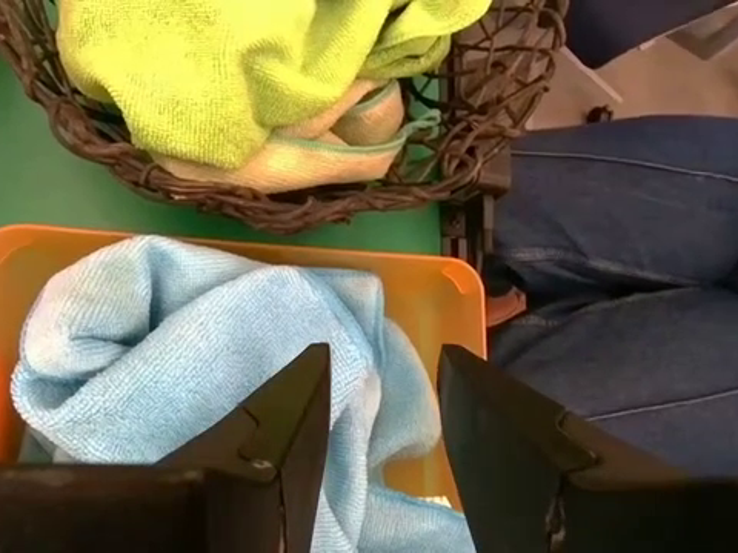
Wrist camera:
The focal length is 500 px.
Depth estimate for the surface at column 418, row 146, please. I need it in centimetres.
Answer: ~32.2 cm
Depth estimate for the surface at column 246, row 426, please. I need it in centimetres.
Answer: ~6.6 cm
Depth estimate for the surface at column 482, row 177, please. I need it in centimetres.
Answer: ~31.3 cm
